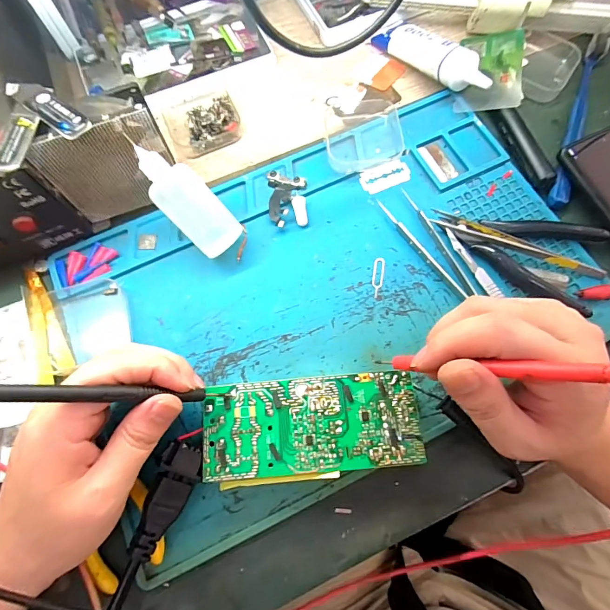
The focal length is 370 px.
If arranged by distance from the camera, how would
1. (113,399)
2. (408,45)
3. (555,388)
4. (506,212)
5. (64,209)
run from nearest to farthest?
(555,388) < (113,399) < (64,209) < (506,212) < (408,45)

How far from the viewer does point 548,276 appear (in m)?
0.276

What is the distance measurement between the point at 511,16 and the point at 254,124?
251 mm

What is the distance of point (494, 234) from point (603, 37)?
0.233 m

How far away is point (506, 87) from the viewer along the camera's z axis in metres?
0.317

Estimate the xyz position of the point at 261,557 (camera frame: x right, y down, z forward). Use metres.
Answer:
(-0.027, 0.157, 0.230)

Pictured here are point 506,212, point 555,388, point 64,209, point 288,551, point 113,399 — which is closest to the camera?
point 555,388

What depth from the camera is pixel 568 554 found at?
1.372 ft

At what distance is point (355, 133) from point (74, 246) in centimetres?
25.2

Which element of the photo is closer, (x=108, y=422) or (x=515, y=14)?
(x=108, y=422)

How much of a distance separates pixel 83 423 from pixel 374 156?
0.931ft

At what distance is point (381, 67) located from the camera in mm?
357

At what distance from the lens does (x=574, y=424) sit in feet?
0.555

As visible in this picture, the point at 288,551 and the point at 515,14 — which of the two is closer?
the point at 288,551

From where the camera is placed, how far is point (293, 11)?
0.383 m

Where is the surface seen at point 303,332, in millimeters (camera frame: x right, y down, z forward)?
(-1, 20, 273)

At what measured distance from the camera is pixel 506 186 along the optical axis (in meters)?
0.304

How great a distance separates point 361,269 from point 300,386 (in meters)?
0.106

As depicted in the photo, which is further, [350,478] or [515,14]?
[515,14]

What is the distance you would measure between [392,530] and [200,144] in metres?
0.333

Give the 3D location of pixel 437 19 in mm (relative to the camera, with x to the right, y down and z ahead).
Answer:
(134, -290, 371)

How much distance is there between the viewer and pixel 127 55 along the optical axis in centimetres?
36.5

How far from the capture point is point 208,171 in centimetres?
32.2
